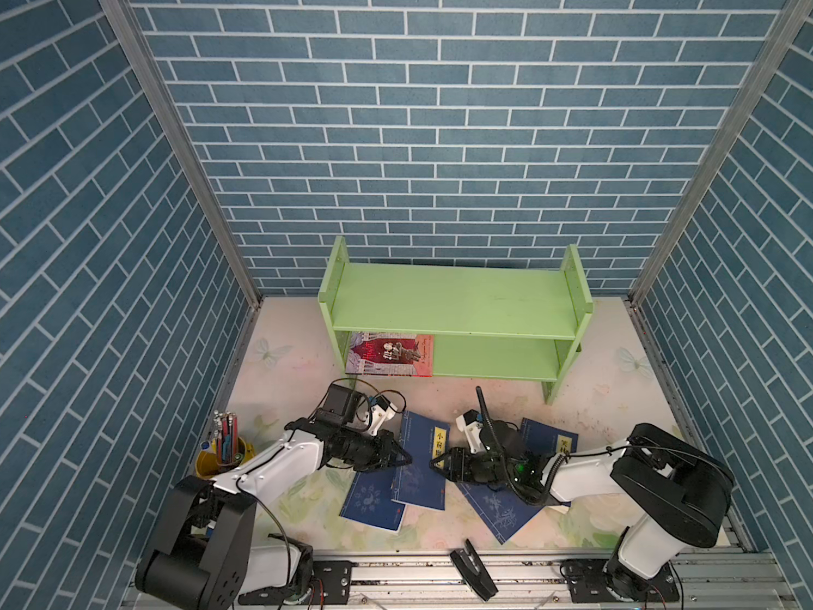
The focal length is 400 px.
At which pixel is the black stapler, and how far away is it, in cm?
(470, 566), 76.0 cm
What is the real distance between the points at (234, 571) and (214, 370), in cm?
75.0
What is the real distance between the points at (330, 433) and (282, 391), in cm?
45.0
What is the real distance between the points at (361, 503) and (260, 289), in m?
0.77
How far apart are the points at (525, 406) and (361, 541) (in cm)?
48.3
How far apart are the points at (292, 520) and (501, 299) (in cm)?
63.9
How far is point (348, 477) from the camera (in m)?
0.89
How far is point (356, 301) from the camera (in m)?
0.85
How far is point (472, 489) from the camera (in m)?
0.86
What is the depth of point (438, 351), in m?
0.96
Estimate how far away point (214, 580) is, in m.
0.41
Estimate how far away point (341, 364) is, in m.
0.90
